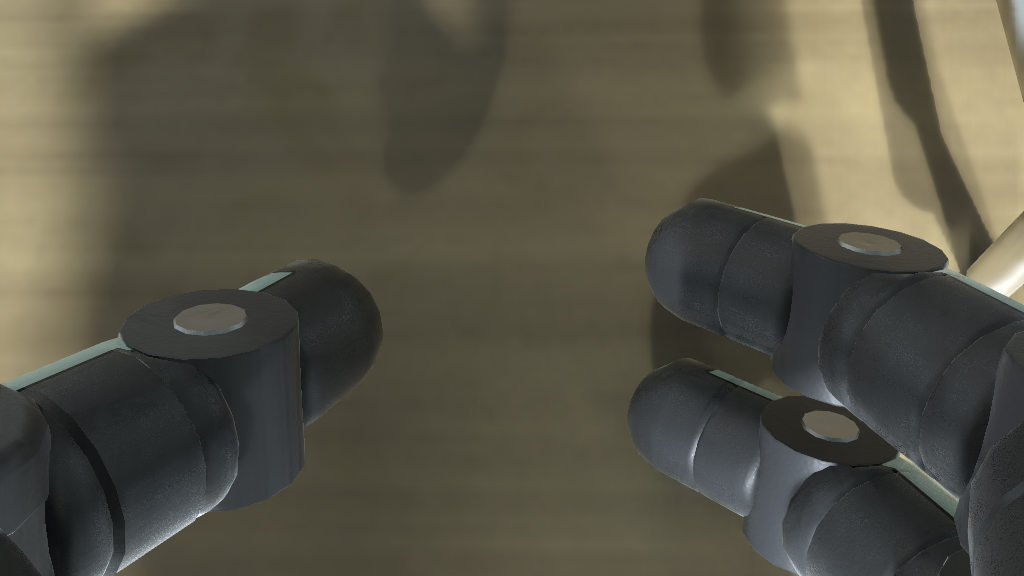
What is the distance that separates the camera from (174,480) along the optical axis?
10.6 centimetres

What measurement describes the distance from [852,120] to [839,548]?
113 mm

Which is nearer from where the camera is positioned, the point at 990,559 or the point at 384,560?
the point at 990,559

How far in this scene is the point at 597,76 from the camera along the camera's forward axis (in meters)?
0.207

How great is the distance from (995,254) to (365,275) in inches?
4.98

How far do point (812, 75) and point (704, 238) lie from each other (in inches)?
3.53

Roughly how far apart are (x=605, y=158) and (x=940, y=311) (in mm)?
103

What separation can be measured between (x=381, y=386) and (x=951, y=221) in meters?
0.126

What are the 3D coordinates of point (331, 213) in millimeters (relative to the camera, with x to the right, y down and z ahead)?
(-40, -17, 195)

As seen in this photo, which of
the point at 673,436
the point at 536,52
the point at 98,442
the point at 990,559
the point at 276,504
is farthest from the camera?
the point at 536,52

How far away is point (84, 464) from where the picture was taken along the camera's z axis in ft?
0.319

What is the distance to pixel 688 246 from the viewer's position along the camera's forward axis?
5.41 inches

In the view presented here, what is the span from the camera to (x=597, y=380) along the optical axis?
0.175 m

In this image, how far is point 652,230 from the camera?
0.620 ft

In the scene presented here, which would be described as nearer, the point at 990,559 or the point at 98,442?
the point at 990,559

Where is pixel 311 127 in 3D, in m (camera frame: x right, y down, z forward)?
(-0.047, -0.038, 0.205)

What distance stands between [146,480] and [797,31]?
177mm

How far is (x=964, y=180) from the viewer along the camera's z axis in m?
0.190

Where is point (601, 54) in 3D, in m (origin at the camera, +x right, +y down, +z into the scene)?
(0.022, -0.056, 0.210)

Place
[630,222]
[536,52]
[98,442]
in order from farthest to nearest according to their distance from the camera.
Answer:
[536,52] → [630,222] → [98,442]

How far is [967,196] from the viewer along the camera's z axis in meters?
0.189

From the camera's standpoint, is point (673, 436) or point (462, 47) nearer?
point (673, 436)

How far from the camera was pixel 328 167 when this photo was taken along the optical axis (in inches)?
7.88
